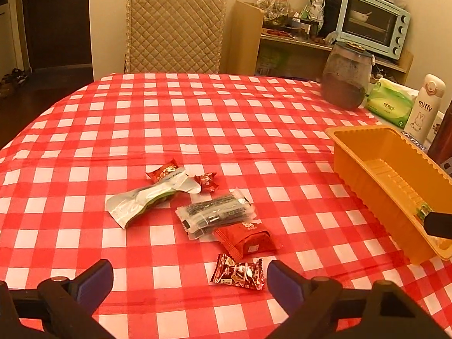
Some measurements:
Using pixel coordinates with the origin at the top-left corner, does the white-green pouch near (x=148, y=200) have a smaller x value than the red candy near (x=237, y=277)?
yes

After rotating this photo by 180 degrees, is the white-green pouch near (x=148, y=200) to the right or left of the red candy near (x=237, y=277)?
right

